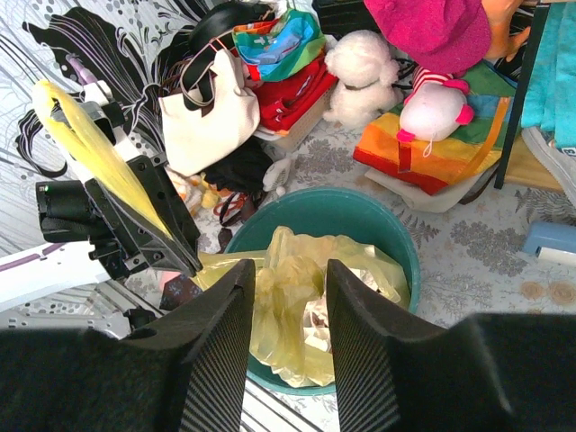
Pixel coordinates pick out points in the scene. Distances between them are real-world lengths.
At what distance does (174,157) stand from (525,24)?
0.780 metres

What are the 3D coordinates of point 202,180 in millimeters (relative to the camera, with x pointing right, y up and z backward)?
(-218, 103, -885)

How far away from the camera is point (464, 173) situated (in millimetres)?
638

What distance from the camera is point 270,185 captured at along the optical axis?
0.810m

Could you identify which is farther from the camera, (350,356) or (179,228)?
(179,228)

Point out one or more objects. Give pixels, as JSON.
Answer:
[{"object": "bag", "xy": [306, 306]}]

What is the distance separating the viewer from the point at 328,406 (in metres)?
0.579

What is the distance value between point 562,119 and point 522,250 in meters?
0.261

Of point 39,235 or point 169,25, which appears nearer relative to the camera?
point 39,235

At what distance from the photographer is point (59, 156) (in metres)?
0.751

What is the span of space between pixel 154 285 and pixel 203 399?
0.834m

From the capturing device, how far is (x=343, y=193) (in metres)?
0.439

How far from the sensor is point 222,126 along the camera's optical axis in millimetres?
814

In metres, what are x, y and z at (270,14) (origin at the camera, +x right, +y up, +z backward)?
(-0.045, 0.486, -0.817)

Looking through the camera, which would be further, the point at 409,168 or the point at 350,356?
the point at 409,168

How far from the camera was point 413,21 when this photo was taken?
52.7 cm

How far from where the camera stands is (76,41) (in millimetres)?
706

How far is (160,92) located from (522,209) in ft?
2.807
